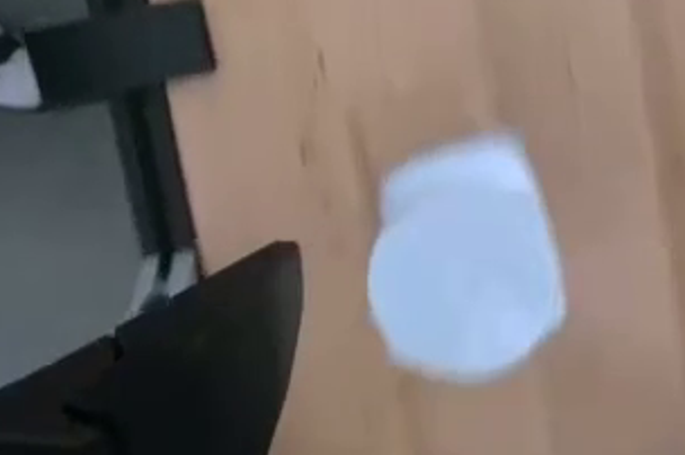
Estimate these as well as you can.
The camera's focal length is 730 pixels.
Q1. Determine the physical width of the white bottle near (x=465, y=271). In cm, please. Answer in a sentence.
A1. A grasp on the white bottle near (x=465, y=271) requires a jaw opening of about 3.9 cm.

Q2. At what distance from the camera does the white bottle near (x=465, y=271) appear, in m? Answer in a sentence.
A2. The range from the camera to the white bottle near (x=465, y=271) is 0.145 m.

